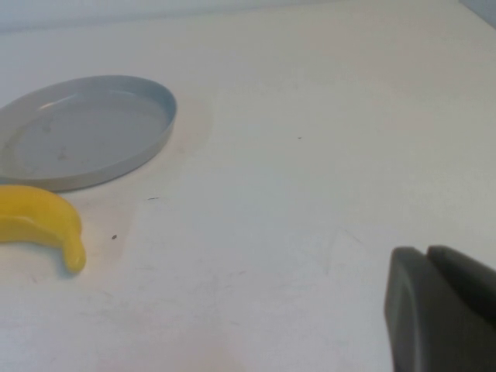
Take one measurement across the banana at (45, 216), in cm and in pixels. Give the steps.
True span ≈ 3.7 cm
Edge pixels: (35, 242), (55, 194)
Span in the image = √((55 - 35)² + (242 - 194)²) = 52 px
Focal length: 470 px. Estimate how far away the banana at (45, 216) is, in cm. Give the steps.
Distance from the camera = focal length × true span / span in the image = 470 × 3.7 / 52 = 33.4 cm
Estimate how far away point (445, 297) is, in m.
0.089
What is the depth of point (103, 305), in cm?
30.2
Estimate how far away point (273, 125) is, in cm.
46.9
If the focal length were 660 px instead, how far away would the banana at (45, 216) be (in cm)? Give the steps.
Distance from the camera = focal length × true span / span in the image = 660 × 3.7 / 52 = 47.0 cm
